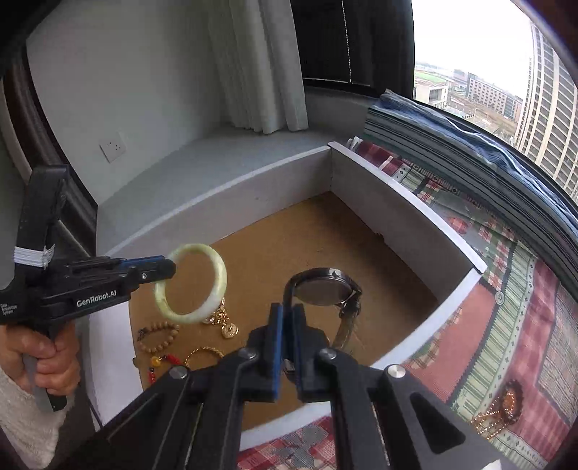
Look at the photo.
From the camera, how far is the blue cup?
can't see any blue cup
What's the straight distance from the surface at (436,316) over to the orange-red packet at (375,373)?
orange-red packet not visible
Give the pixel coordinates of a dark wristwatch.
(322,289)
